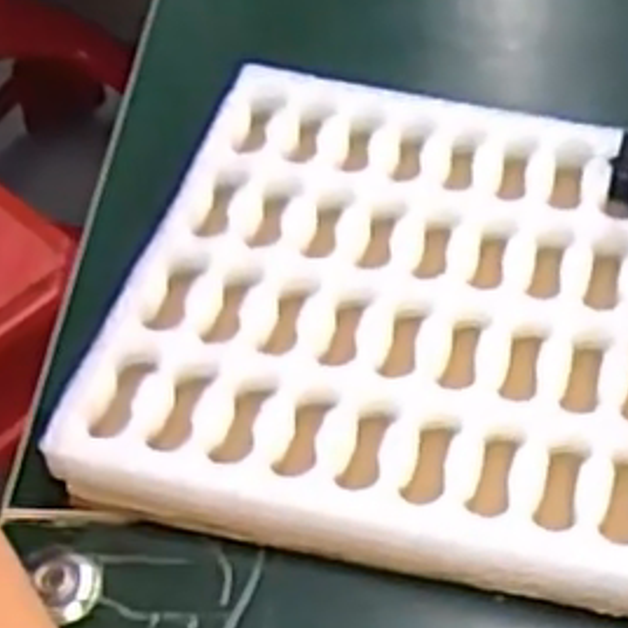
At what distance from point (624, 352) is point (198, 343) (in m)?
0.140

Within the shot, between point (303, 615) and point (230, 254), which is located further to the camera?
point (230, 254)

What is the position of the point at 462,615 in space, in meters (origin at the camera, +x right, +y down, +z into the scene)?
(0.045, 0.090, 0.402)

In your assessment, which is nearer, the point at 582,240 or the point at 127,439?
the point at 127,439

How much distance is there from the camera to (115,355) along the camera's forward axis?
44.1 cm

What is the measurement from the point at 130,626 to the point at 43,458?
0.191ft

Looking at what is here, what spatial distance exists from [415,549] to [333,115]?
0.185 metres

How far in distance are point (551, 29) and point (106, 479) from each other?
287 mm

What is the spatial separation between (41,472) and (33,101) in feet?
3.816

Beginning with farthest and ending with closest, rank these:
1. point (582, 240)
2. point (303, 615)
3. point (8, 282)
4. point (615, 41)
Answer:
point (8, 282), point (615, 41), point (582, 240), point (303, 615)

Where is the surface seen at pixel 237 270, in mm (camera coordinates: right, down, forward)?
(-26, -15, 466)

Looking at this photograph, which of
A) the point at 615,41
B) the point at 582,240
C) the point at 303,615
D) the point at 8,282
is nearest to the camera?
the point at 303,615

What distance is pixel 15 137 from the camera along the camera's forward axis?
1.554 metres

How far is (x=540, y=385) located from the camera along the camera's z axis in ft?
1.392

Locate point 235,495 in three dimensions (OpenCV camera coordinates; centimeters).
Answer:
(-2.3, 5.4, 40.5)

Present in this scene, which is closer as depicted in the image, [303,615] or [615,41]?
[303,615]

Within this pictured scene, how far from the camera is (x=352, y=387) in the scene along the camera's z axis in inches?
16.84

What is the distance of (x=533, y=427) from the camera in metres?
0.414

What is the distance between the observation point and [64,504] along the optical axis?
0.428m

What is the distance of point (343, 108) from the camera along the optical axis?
511 mm

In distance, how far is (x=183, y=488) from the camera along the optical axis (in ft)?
1.343

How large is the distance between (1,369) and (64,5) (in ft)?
1.349

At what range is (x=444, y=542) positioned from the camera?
1.299 feet
